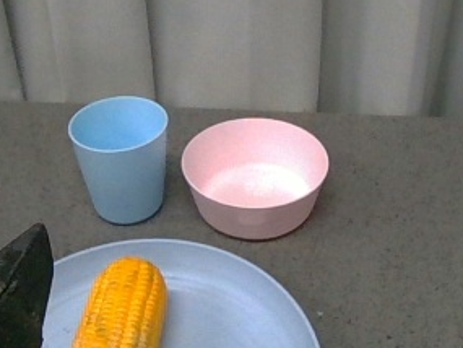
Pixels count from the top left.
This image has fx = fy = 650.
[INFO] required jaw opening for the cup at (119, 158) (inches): 2.6
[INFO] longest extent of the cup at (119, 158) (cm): 10.5
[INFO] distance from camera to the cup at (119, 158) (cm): 48.5
